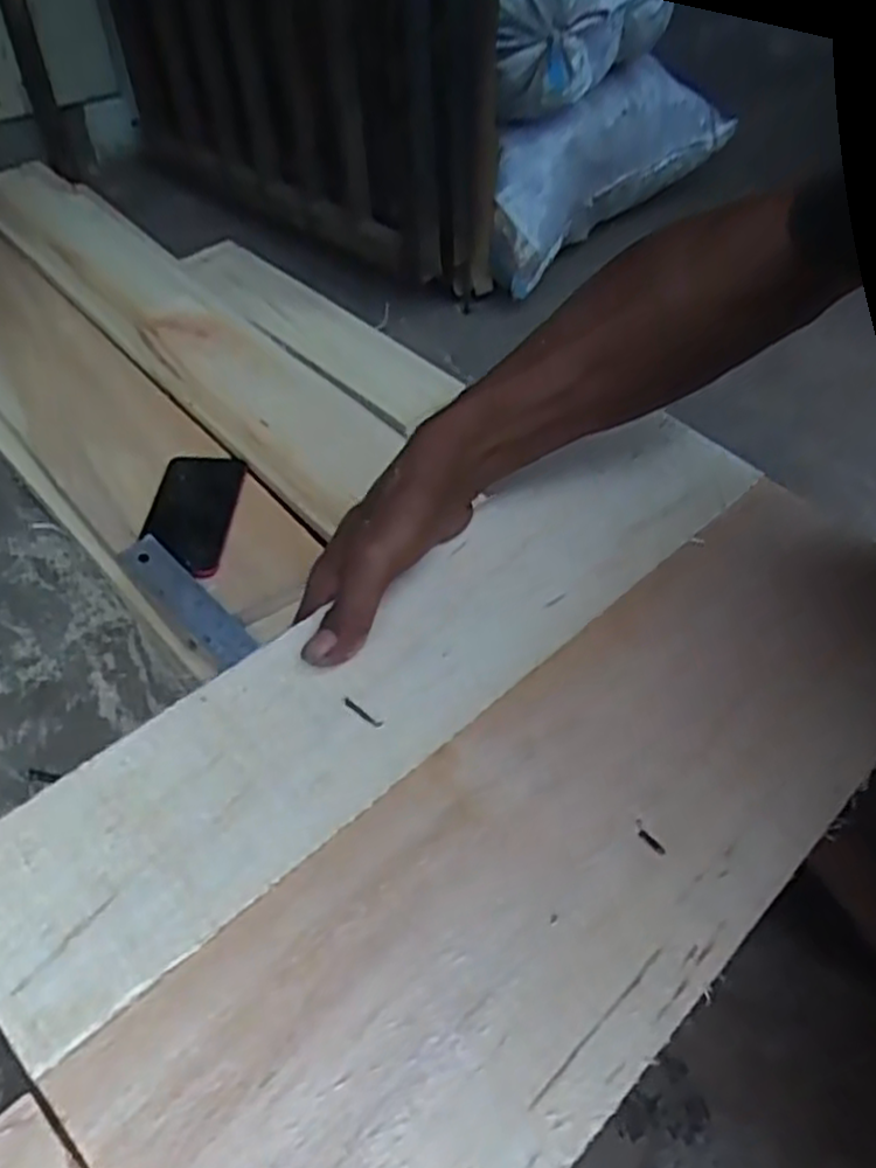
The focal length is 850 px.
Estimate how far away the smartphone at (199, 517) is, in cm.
78.2
